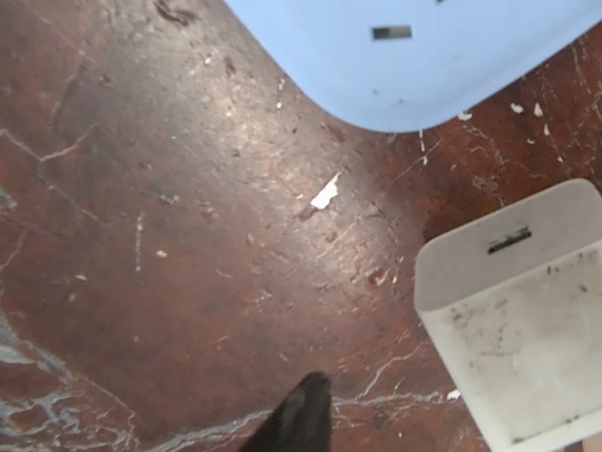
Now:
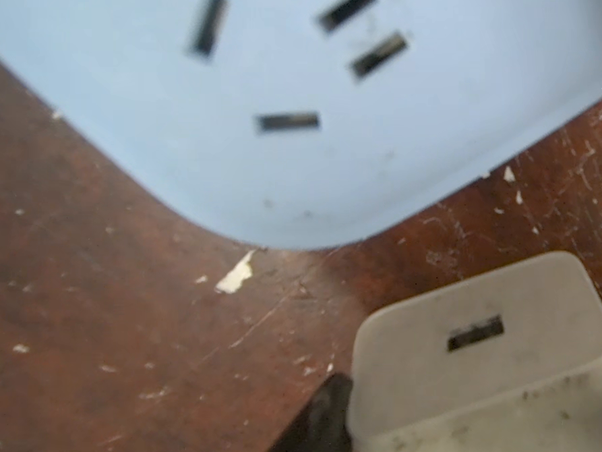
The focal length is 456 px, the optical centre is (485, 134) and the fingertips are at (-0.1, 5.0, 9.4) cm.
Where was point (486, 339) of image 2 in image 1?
[517, 241]
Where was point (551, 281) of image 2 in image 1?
[569, 197]
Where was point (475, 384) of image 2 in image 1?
[510, 268]
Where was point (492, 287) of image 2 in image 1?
[523, 208]
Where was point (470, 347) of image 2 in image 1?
[505, 248]
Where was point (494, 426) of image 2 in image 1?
[528, 298]
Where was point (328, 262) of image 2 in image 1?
[396, 183]
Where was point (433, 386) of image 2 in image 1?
[478, 274]
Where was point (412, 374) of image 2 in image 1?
[461, 270]
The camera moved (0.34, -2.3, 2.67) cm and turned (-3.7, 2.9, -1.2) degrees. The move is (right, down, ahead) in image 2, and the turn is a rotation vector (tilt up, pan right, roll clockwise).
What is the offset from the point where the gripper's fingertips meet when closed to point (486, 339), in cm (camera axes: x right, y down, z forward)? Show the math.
Match in image 1: (517, 241)
Lens distortion: small
With the camera's turn undone = (517, 241) rotated by (3.7, -2.9, 1.2) degrees = (492, 211)
Parallax in y = 211 − 339 = -128 px
Pixels from centre = 211 − 134 = 77 px
Depth = (focal length × move down − pixels from centre × move ahead) ÷ parallax = (456 × (-2.3) − 77 × 2.67) ÷ (-128) = (-1048.8 − 205.59) ÷ (-128) = -1254.39 ÷ (-128) = 9.8 cm
Right of the camera ≈ 0.0 cm
Down from the camera ≈ 4.1 cm
Offset = (right, down, depth) − fingertips = (0.0, 4.1, 9.8) − (-0.1, 5.0, 9.4) = (0.1, -0.9, 0.4) cm
Would the fingertips close on that exact spot? maybe
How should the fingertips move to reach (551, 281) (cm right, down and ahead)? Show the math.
Match in image 1: (569, 197)
Lens distortion: small
With the camera's turn undone = (569, 197) rotated by (3.7, -2.9, 1.2) degrees = (544, 168)
Parallax in y = 168 − 281 = -113 px
Pixels from centre = 168 − 134 = 34 px
Depth = (focal length × move down − pixels from centre × move ahead) ÷ parallax = (456 × (-2.3) − 34 × 2.67) ÷ (-113) = (-1048.8 − 90.78) ÷ (-113) = -1139.58 ÷ (-113) = 10.1 cm
Right of the camera ≈ 1.5 cm
Down from the camera ≈ 3.0 cm
Offset = (right, down, depth) − fingertips = (1.5, 3.0, 10.1) − (-0.1, 5.0, 9.4) = (1.6, -2.0, 0.7) cm
Would the fingertips close on that exact spot? maybe
